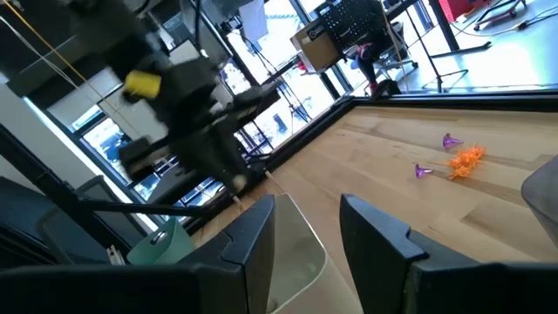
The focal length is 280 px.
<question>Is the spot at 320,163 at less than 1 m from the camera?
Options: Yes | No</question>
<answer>Yes</answer>
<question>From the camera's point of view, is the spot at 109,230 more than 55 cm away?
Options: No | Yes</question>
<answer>Yes</answer>
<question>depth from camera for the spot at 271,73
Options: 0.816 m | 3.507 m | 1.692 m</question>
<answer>3.507 m</answer>
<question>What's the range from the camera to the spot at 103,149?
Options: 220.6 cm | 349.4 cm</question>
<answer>349.4 cm</answer>
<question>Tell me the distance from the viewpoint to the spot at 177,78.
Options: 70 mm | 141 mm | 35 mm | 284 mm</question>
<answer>284 mm</answer>
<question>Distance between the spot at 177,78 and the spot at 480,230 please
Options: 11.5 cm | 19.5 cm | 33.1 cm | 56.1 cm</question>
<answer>33.1 cm</answer>
